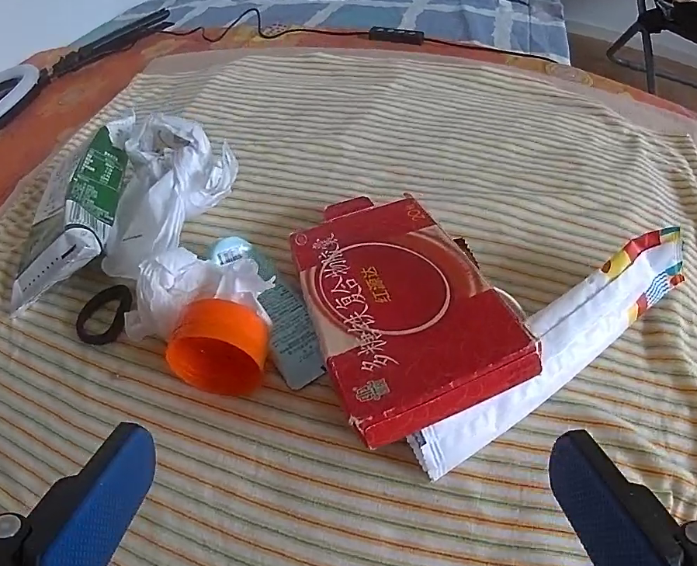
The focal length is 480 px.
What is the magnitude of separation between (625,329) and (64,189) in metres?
0.375

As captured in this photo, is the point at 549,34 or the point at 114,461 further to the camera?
the point at 549,34

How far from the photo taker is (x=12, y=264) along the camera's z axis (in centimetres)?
29.3

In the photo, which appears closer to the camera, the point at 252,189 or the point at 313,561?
the point at 313,561

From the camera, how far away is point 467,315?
0.191 m

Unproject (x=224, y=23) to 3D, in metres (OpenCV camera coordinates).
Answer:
(-0.215, -0.452, 0.726)

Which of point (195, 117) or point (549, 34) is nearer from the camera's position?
point (195, 117)

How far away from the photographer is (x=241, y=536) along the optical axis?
18.2cm

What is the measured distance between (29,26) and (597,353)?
43.31 inches

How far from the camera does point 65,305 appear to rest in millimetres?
269

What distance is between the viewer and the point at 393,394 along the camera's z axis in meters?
0.172

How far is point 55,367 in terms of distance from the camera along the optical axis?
24.1 centimetres

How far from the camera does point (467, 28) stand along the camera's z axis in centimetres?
64.1

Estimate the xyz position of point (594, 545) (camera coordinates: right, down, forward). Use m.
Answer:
(0.050, 0.053, 0.077)

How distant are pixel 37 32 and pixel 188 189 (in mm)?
874

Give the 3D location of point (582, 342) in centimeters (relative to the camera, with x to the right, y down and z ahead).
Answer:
(11.7, 3.0, 21.8)

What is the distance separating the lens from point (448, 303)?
0.654 ft

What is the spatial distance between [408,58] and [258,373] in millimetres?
382

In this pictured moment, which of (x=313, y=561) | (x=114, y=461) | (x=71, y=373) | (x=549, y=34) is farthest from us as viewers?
(x=549, y=34)

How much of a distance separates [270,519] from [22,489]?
138mm

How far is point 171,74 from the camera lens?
48.5cm

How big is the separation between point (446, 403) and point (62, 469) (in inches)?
7.63

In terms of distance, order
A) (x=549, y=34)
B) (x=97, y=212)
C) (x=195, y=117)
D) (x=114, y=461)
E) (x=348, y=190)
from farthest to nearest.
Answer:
(x=549, y=34), (x=195, y=117), (x=348, y=190), (x=97, y=212), (x=114, y=461)
